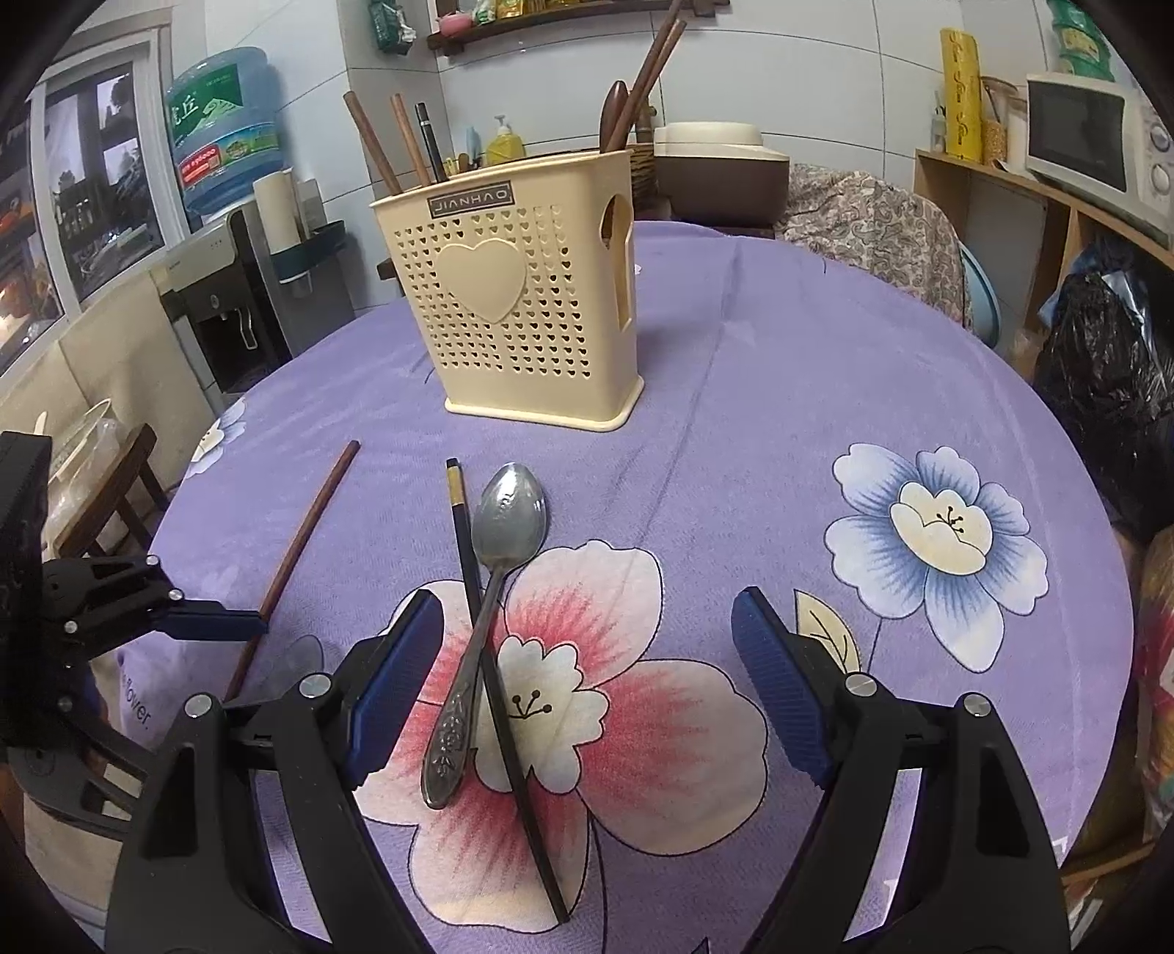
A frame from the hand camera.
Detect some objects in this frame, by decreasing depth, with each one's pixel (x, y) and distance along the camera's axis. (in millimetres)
yellow soap bottle: [507, 146]; 936 mm
brown rice cooker: [711, 174]; 578 mm
white paper roll: [274, 193]; 574 mm
beige plastic utensil holder: [516, 278]; 214 mm
metal spoon: [510, 521]; 206 mm

